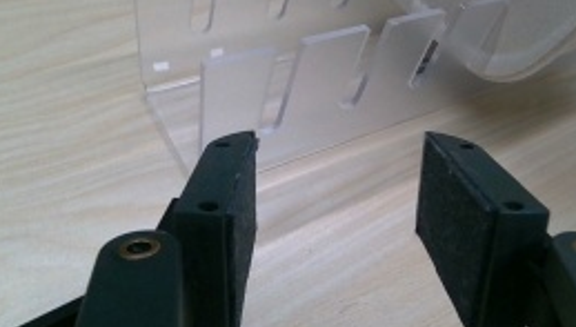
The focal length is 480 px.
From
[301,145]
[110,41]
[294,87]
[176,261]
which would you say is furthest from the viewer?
[110,41]

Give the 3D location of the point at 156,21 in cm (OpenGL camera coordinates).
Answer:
(-5.5, 6.0, -20.6)

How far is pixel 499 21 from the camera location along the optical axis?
214 mm

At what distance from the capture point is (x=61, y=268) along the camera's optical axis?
0.561 ft

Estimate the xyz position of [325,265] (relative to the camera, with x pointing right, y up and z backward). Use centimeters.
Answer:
(1.5, -4.0, -18.7)

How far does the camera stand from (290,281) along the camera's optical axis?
0.181 metres

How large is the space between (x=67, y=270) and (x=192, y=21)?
0.115 metres

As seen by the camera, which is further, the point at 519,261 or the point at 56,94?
the point at 56,94

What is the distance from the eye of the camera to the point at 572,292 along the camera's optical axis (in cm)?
6.5

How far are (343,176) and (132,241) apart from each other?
0.149 m

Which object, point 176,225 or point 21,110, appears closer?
point 176,225

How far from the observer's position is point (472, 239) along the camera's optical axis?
3.34 inches

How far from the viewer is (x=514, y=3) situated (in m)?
0.207

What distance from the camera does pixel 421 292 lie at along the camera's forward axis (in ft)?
0.610

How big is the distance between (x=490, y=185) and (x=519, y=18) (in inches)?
6.01

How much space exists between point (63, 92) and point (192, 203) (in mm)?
170

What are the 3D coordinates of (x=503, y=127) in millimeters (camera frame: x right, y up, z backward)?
(117, 19, -257)

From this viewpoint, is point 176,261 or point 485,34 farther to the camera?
point 485,34

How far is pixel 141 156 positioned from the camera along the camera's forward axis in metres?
0.207

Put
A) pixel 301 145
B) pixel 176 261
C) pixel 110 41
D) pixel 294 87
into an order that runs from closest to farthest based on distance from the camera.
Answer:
pixel 176 261 → pixel 294 87 → pixel 301 145 → pixel 110 41

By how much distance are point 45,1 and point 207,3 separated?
0.103 m

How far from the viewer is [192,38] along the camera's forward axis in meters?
0.223
